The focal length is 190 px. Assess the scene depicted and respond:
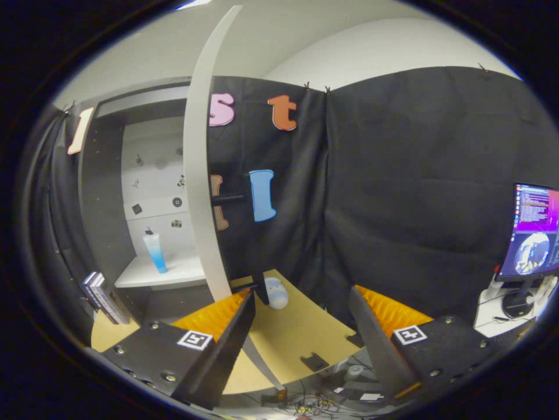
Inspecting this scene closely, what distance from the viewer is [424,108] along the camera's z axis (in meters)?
0.529

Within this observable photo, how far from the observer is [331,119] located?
3.284 ft

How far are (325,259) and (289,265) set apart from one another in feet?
0.829

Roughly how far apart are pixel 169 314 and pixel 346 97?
1.444m

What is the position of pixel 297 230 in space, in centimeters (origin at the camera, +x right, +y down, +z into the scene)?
(10.6, 13.8, 110.3)

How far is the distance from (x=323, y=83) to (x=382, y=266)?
1370 mm

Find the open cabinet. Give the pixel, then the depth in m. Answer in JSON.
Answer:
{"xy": [152, 175], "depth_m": 0.614}

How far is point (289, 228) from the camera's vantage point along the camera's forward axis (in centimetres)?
106.9

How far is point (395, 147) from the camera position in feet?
2.336

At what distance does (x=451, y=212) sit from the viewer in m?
0.522

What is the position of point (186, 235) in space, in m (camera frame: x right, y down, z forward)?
(-0.369, 0.111, 0.685)

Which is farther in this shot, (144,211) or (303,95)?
(303,95)

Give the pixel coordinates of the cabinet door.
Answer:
(198, 175)

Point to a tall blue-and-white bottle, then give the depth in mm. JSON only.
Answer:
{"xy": [156, 252], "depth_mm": 454}

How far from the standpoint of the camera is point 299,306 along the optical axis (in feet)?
2.184

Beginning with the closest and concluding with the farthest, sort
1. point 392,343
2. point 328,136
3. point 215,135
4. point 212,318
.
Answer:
1. point 392,343
2. point 212,318
3. point 215,135
4. point 328,136

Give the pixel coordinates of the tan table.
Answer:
[297, 338]

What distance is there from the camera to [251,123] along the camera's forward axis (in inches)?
34.27

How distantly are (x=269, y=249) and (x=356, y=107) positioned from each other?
103.1cm

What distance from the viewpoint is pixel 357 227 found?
0.953 meters

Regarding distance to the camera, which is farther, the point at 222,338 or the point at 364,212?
the point at 364,212
